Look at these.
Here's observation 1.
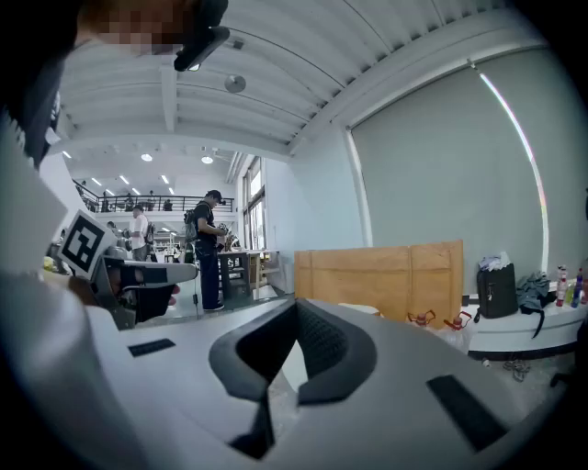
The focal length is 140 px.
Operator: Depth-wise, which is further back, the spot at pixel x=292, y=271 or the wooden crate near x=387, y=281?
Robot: The spot at pixel x=292, y=271.
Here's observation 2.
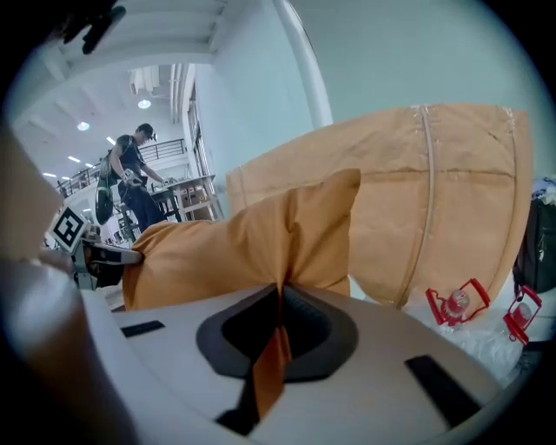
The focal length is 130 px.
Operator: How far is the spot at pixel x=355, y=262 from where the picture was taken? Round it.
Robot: 0.5 m.
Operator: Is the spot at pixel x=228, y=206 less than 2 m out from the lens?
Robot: Yes.
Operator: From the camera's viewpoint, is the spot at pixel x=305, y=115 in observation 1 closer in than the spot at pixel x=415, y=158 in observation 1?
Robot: No.
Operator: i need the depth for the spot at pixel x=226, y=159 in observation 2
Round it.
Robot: 1.5 m.
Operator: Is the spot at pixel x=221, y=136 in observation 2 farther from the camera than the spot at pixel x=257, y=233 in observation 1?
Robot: No.
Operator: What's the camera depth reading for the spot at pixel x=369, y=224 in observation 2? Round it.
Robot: 0.5 m.
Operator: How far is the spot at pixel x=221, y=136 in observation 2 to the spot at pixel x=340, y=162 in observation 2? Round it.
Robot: 1.5 m.
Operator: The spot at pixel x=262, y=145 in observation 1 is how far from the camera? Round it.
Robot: 2.0 m.
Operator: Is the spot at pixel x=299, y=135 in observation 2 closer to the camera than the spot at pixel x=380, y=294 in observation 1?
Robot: Yes.
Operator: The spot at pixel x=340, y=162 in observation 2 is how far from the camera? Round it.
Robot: 0.5 m.
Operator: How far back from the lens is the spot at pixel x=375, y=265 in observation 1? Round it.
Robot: 1.2 m.
